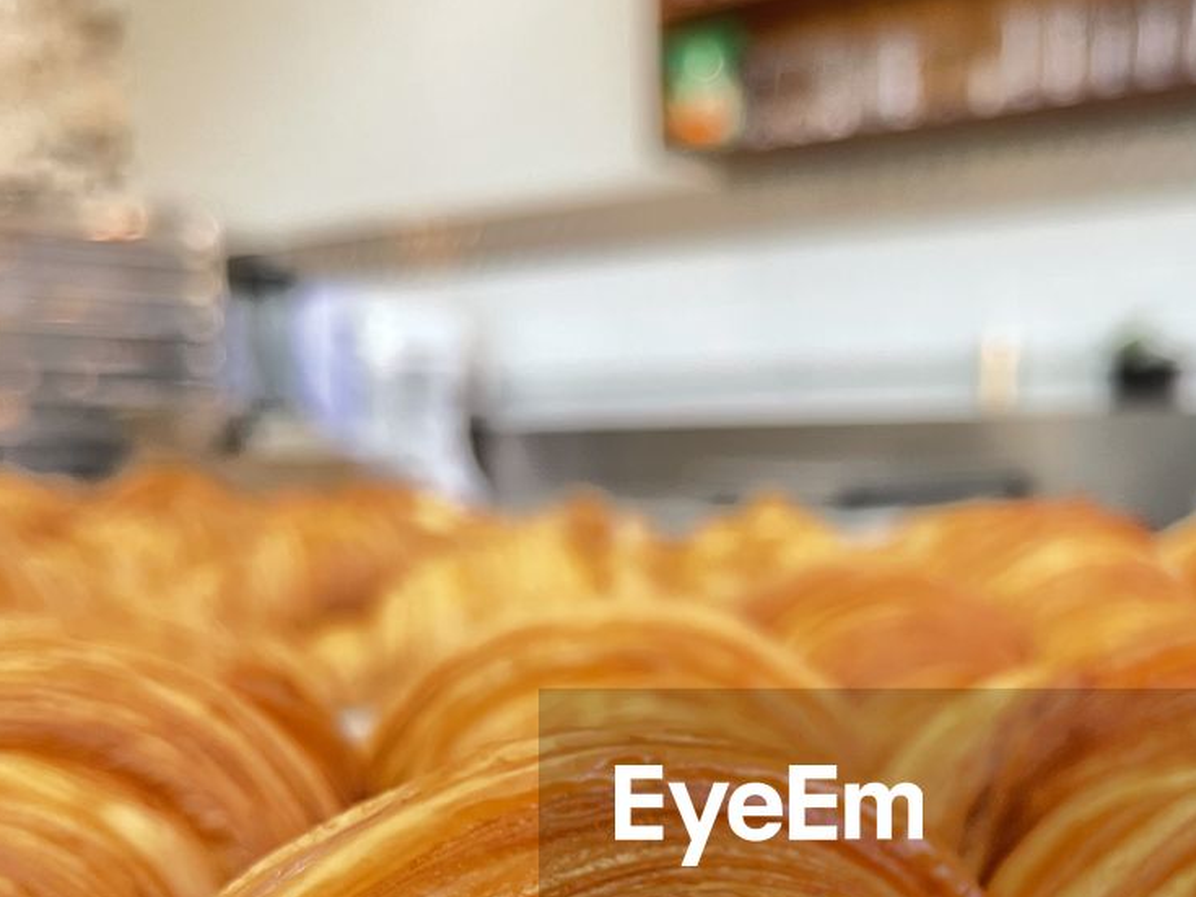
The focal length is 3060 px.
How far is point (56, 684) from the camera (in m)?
0.528
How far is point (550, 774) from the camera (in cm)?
43.4
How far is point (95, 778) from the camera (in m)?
0.520
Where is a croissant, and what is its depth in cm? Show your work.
Pixel: (609, 689)
Edge pixels: (384, 713), (812, 673)
Span in the image = √((812 - 384)² + (713 - 673)²) = 430 px
Real span ≈ 8.0 cm
Depth = focal length × real span / span in the image = 3060 × 8.0 / 430 = 56.9 cm
